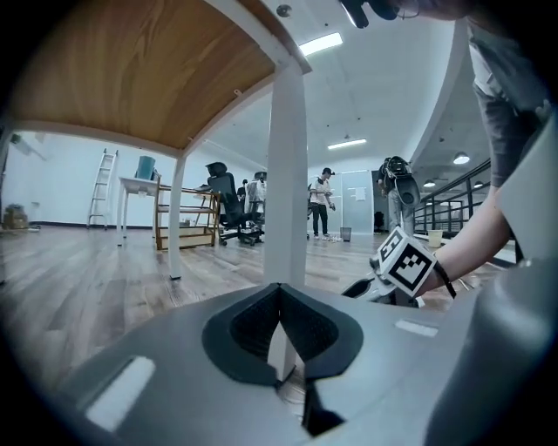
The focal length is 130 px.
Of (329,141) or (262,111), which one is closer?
(262,111)

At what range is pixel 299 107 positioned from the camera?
7.54 inches

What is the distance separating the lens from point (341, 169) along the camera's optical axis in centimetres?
472.2

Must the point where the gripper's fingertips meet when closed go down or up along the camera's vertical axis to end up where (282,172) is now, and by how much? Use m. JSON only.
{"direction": "up", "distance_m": 0.127}

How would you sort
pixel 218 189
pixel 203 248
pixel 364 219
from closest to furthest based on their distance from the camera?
1. pixel 203 248
2. pixel 218 189
3. pixel 364 219

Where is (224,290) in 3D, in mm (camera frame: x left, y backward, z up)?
(257, -562, -335)

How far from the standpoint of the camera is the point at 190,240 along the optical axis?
4.368 ft

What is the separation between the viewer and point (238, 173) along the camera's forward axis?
197.21 inches

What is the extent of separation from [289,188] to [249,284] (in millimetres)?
623

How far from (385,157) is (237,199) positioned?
17.455 ft

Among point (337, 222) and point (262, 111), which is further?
point (337, 222)

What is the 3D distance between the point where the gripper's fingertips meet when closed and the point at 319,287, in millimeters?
623

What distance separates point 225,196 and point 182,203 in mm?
2689

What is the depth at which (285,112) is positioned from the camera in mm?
189

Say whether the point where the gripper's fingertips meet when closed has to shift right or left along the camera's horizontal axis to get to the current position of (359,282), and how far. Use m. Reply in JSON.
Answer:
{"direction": "right", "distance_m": 0.151}

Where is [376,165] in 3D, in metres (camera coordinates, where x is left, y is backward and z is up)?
(-3.568, -3.941, 2.011)

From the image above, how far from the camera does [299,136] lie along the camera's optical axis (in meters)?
0.191

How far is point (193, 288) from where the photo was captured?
0.532 m

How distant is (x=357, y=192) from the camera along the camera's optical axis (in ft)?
14.304

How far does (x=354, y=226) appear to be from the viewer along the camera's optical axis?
4381 mm

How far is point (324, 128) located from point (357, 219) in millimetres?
3471

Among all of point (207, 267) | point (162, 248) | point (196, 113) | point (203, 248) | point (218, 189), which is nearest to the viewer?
point (196, 113)

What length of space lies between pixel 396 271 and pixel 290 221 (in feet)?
0.525

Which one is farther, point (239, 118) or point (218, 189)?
point (239, 118)

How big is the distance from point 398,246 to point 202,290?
2.342ft

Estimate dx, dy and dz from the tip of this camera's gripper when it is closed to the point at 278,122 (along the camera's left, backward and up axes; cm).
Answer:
(0.7, -8.6, 22.4)

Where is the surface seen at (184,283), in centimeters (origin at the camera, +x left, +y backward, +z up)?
(48.9, -56.3, -32.8)
